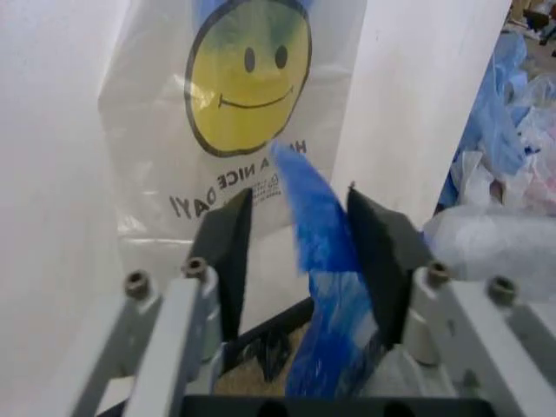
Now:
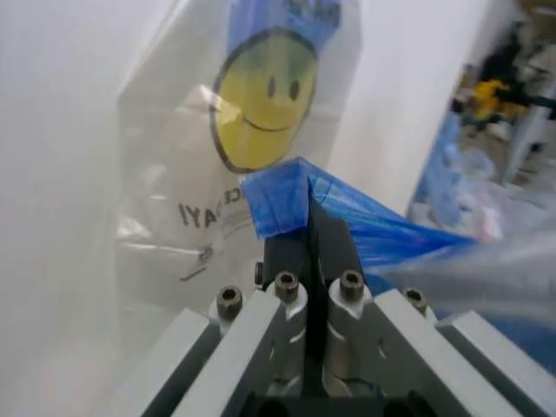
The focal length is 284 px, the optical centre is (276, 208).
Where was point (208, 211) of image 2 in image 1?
[197, 201]
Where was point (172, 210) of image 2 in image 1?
[164, 204]
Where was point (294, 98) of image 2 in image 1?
[281, 66]
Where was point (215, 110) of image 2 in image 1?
[190, 98]
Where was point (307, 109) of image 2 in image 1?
[307, 73]
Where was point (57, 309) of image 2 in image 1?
[78, 302]
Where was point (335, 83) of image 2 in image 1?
[338, 37]
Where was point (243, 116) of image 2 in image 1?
[219, 98]
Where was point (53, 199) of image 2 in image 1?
[52, 208]
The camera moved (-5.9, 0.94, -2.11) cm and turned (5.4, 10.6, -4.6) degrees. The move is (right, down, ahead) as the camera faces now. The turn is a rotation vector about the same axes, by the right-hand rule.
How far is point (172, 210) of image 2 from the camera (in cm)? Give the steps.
Same point in image 1: (164, 204)
Lens distortion: small
Corrected for the turn = (164, 204) rotated by (-5.4, -10.6, 4.6) degrees = (97, 220)
Parallax in x = 97 - 172 = -75 px
Pixels from centre = 97 - 276 = -179 px
Depth = (focal length * move right - pixels from centre * move ahead) / parallax = (284 * (-5.9) - (-179) * (-2.11)) / (-75) = (-1675.6 - 377.69) / (-75) = -2053.29 / (-75) = 27.4 cm
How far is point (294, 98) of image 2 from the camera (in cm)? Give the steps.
Same point in image 1: (281, 66)
Lens distortion: small, but non-square pixels can throw off triangulation
Depth by eye: about 30.8 cm
